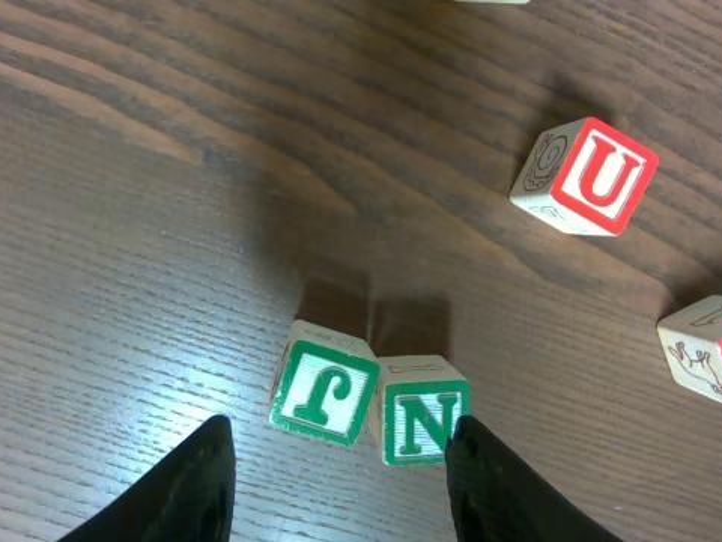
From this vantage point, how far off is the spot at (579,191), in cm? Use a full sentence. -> From the lens, the spot at (579,191) is about 16.4 centimeters away.
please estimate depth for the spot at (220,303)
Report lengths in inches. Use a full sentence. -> From the lens, the spot at (220,303) is about 7.0 inches away.
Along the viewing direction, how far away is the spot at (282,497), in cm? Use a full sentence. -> The distance between the lens and the spot at (282,497) is 19.0 centimeters.
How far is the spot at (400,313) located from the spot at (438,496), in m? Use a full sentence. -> The distance from the spot at (400,313) to the spot at (438,496) is 0.078 meters.
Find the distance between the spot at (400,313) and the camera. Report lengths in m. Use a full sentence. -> The spot at (400,313) appears at a camera distance of 0.190 meters.
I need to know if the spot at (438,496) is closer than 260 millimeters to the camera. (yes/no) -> Yes.
